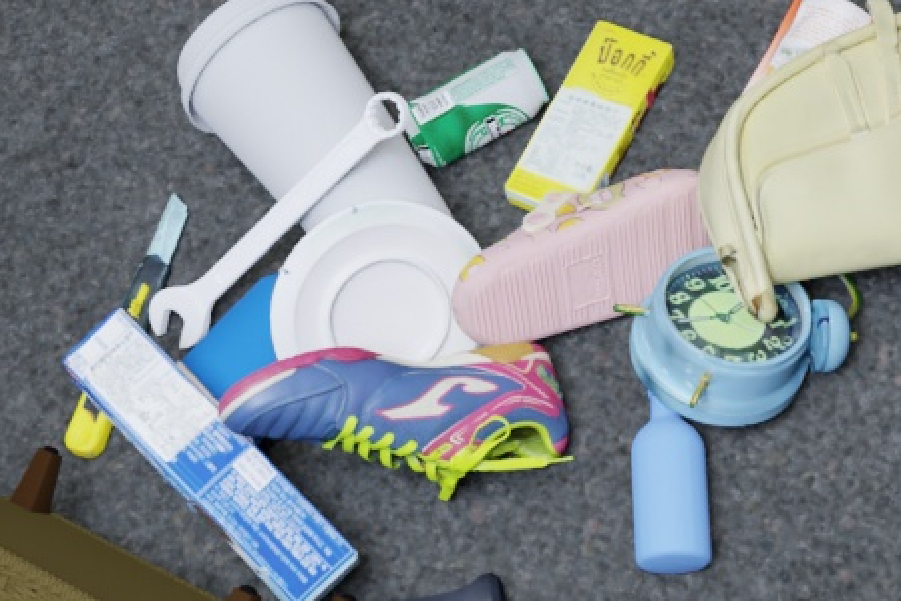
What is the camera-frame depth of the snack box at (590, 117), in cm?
130.2
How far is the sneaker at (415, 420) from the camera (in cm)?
116.8
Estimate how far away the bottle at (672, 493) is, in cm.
118.3
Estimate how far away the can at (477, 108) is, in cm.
131.4
